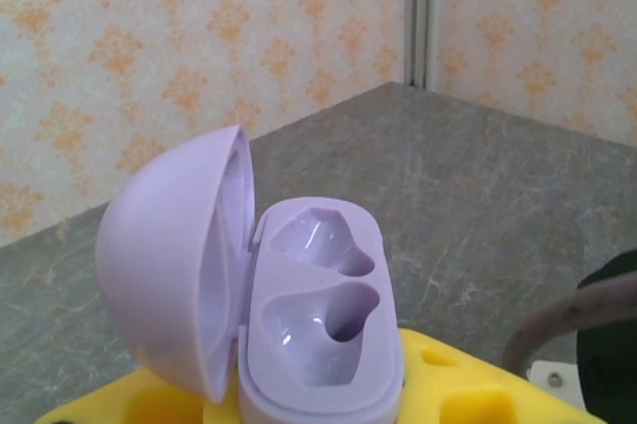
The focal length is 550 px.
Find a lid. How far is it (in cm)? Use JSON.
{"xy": [173, 237], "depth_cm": 6.1}
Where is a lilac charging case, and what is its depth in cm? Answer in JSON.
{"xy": [294, 265], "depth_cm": 7.9}
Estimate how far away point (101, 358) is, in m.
0.407
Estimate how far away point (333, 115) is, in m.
0.783
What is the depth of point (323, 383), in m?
0.068
